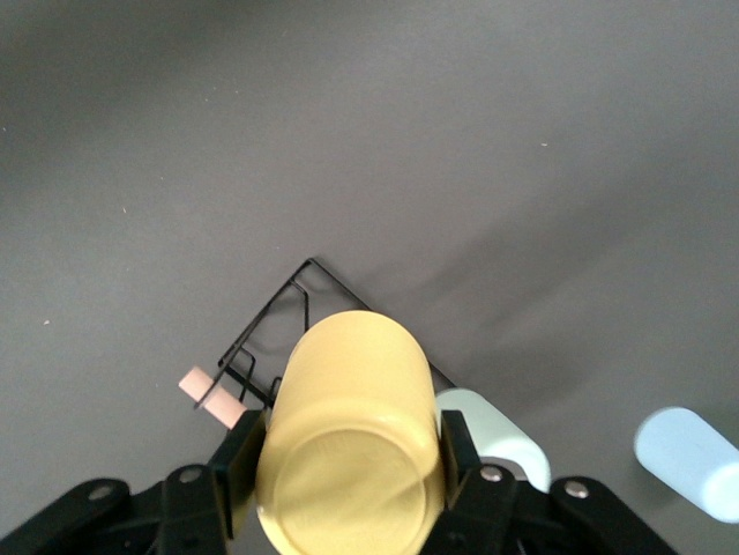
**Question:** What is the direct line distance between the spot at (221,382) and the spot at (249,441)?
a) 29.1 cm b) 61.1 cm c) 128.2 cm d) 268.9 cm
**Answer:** a

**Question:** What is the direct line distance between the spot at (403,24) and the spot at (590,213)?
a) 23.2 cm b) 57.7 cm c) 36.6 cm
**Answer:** a

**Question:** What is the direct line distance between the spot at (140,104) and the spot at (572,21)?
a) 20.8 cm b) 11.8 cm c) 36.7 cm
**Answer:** c

